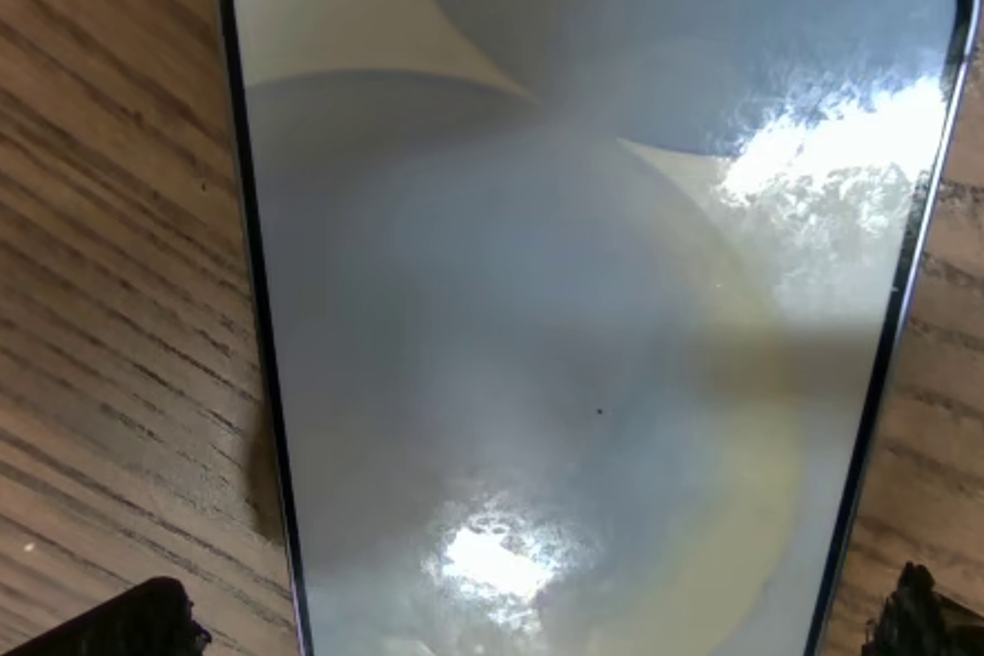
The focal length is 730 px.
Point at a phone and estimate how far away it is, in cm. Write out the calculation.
Location: (591, 343)
Edges: (266, 364), (891, 364)
Size in the image = 891 − 266 = 625 px
Real size ≈ 7.7 cm
Distance = focal length × real size / size in the image = 730 × 7.7 / 625 = 9.0 cm
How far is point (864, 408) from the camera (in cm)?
9.0
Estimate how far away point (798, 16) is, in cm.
7.2
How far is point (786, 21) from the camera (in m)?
0.072
